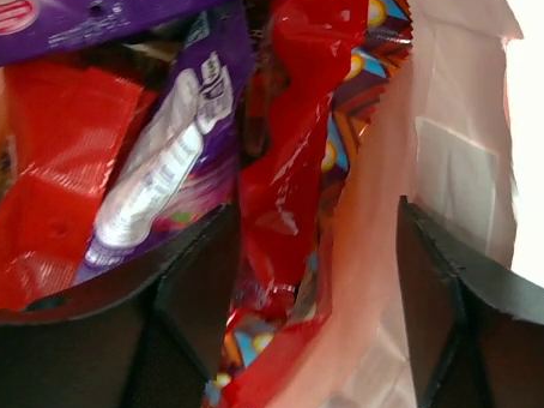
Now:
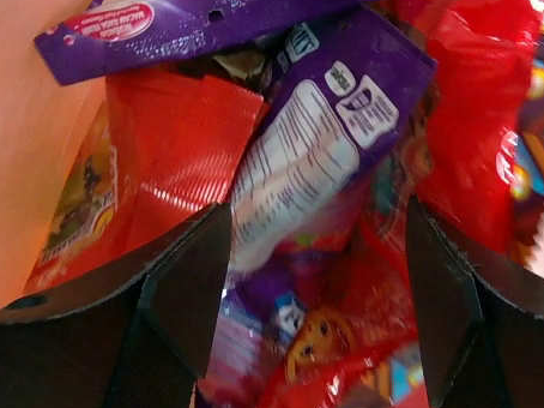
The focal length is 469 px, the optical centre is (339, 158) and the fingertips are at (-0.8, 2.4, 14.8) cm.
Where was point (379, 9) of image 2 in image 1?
[253, 0]
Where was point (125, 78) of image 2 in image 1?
[19, 70]
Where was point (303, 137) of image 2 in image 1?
[173, 123]
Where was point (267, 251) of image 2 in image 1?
[144, 228]
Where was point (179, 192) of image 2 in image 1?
[65, 177]
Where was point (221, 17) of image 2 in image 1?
[101, 12]
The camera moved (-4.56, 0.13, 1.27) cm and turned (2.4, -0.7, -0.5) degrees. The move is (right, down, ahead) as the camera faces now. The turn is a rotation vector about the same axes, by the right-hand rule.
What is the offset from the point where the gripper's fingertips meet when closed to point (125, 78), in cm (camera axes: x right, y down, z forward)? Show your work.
Match in image 1: (19, 70)
Lens distortion: small
Corrected for the turn = (19, 70) rotated by (-2.4, 0.7, 0.5) degrees = (30, 88)
Parallax in x = 30 − 125 = -95 px
Pixels from centre = 30 − 339 = -309 px
Depth = (focal length × move right − pixels from centre × move ahead) ÷ parallax = (469 × (-4.56) − (-309) × 1.27) ÷ (-95) = (-2138.64 − (-392.43)) ÷ (-95) = -1746.21 ÷ (-95) = 18.4 cm
Right of the camera = (x − centre x) × depth ÷ focal length = (125 − 339) × 18.4 ÷ 469 = -8.4 cm
Down from the camera = (y − centre y) × depth ÷ focal length = (78 − 158) × 18.4 ÷ 469 = -3.1 cm
From the fingertips = (right, down, depth) − fingertips = (-8.4, -3.1, 18.4) − (-0.8, 2.4, 14.8) = (-7.6, -5.5, 3.6) cm
Would closing now pinch that exact spot? no
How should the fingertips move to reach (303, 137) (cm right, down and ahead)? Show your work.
Match in image 1: (173, 123)
Lens distortion: small
Corrected for the turn = (173, 123) rotated by (-2.4, 0.7, 0.5) degrees = (180, 141)
Parallax in x = 180 − 303 = -123 px
Pixels from centre = 180 − 339 = -159 px
Depth = (focal length × move right − pixels from centre × move ahead) ÷ parallax = (469 × (-4.56) − (-159) × 1.27) ÷ (-123) = (-2138.64 − (-201.93)) ÷ (-123) = -1936.71 ÷ (-123) = 15.7 cm
Right of the camera = (x − centre x) × depth ÷ focal length = (303 − 339) × 15.7 ÷ 469 = -1.2 cm
Down from the camera = (y − centre y) × depth ÷ focal length = (137 − 158) × 15.7 ÷ 469 = -0.7 cm
From the fingertips = (right, down, depth) − fingertips = (-1.2, -0.7, 15.7) − (-0.8, 2.4, 14.8) = (-0.4, -3.1, 0.9) cm
Would closing now pinch that exact spot? no
